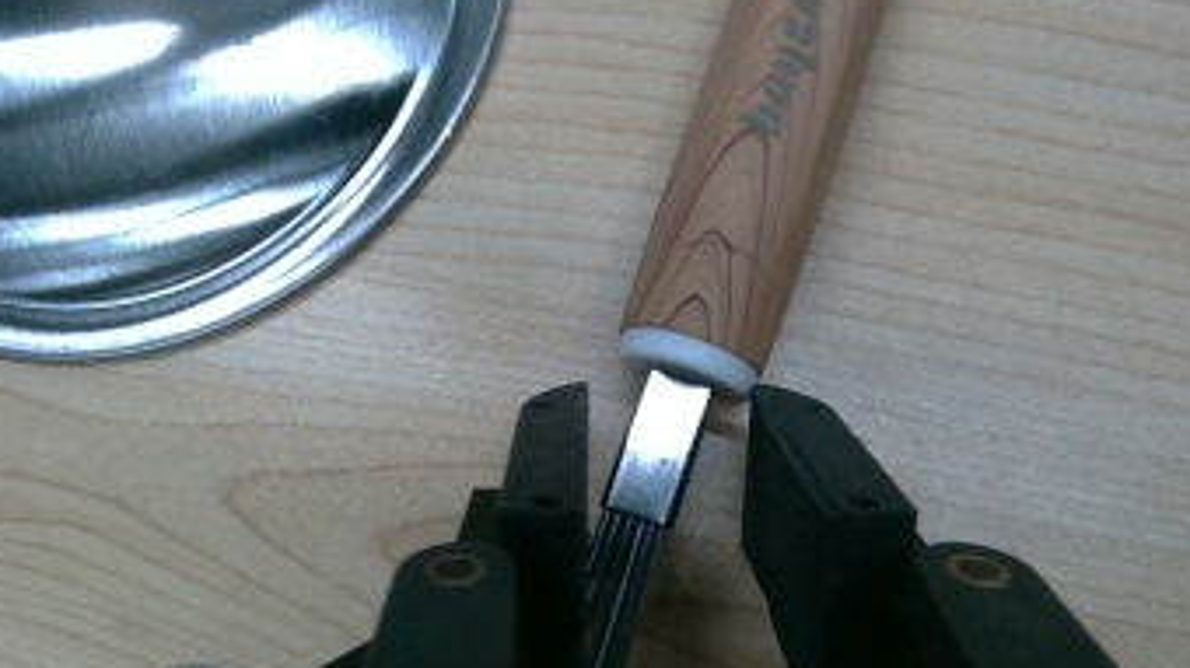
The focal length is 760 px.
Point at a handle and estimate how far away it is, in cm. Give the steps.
Position in the image: (789, 68)
Edges: (683, 146), (822, 194)
Size in pixels = √((822 − 683)² + (194 − 146)²) = 147 px
True size ≈ 2.1 cm
Distance = focal length × true size ÷ size in pixels = 760 × 2.1 ÷ 147 = 10.9 cm
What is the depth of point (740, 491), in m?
0.12
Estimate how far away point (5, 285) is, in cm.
13.1
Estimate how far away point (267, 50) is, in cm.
13.1
